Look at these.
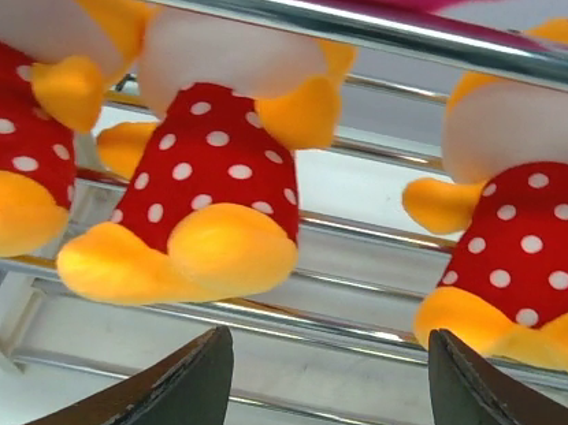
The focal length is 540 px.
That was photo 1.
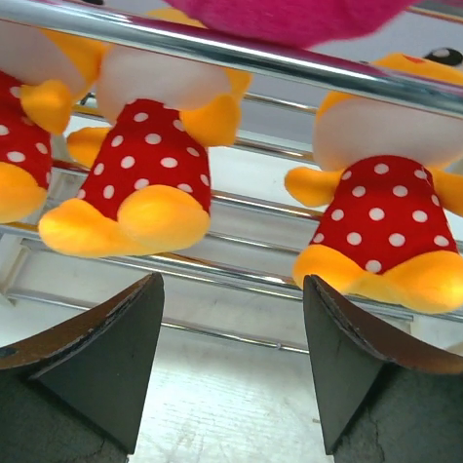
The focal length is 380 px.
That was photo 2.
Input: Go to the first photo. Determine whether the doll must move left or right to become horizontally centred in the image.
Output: right
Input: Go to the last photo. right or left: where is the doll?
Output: left
